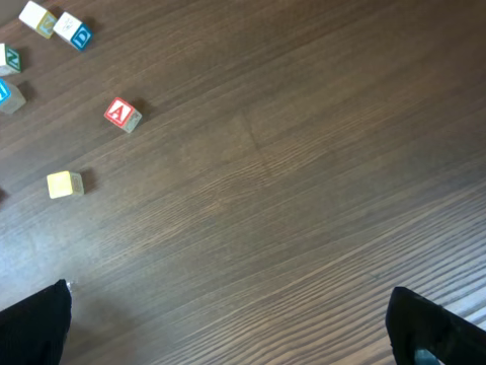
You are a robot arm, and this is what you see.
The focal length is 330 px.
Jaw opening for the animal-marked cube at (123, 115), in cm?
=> approx. 4.0 cm
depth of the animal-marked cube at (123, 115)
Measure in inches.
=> approx. 16.3 in
